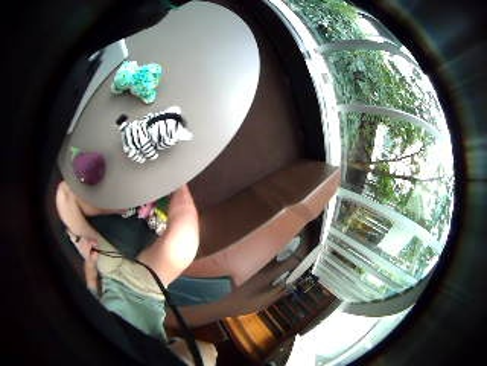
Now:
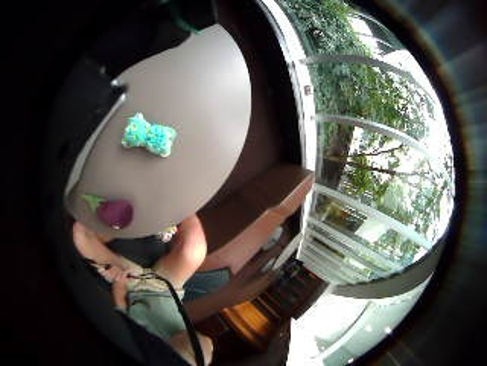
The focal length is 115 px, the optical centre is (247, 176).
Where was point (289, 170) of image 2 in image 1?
[312, 166]
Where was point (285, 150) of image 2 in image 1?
[306, 146]
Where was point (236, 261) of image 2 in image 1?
[241, 271]
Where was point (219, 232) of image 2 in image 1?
[222, 232]
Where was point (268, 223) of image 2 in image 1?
[285, 225]
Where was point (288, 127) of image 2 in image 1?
[308, 119]
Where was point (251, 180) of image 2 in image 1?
[267, 177]
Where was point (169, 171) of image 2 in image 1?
hidden
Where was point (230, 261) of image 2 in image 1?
[233, 270]
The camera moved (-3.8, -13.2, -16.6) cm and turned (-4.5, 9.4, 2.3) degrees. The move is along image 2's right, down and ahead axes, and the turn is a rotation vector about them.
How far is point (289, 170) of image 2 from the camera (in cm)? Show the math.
In image 1: (312, 166)
Lens distortion: too large to triangulate
Depth by eye ≈ 129.4 cm
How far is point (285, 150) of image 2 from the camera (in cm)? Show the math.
In image 1: (306, 146)
Lens distortion: too large to triangulate
Depth by eye ≈ 152.1 cm
